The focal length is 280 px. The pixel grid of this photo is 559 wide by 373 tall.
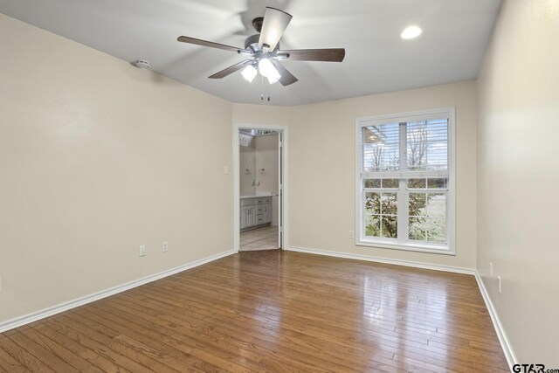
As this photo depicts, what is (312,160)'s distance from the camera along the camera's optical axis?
4758mm

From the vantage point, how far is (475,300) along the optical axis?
2.83 metres

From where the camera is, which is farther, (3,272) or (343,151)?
(343,151)

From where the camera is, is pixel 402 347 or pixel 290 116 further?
pixel 290 116

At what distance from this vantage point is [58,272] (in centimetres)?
259

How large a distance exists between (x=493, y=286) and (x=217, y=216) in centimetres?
350

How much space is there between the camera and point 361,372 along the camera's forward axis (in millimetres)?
1755

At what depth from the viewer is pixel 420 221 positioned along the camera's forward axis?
4.04 m

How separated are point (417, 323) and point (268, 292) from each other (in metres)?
1.47

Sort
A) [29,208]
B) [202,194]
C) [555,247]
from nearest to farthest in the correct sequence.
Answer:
1. [555,247]
2. [29,208]
3. [202,194]

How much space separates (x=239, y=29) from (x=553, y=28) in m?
2.11

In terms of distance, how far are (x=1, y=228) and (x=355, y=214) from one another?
4032mm

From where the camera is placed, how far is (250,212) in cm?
696

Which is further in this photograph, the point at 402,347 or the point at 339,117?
the point at 339,117

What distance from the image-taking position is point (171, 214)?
12.1ft

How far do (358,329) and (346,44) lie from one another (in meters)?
2.57

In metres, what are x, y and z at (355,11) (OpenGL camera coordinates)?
(0.59, 1.37, -2.20)

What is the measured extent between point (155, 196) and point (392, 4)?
315 centimetres

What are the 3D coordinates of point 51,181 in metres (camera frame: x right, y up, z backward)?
(-2.08, 0.05, -2.54)

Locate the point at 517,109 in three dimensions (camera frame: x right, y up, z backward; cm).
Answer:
(147, 47, -173)

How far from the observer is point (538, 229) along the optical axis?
138 cm

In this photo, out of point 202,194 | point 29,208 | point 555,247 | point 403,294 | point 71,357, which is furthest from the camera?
point 202,194

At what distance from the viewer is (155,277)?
11.5 feet
